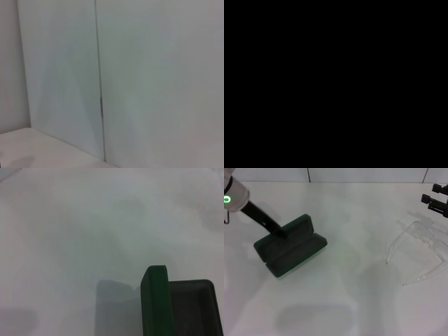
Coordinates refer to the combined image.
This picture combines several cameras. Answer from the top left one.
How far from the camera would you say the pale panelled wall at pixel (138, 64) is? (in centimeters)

44.6 centimetres

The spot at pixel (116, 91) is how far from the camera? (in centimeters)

50.2 centimetres

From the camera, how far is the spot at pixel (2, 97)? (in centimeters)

80.0 centimetres

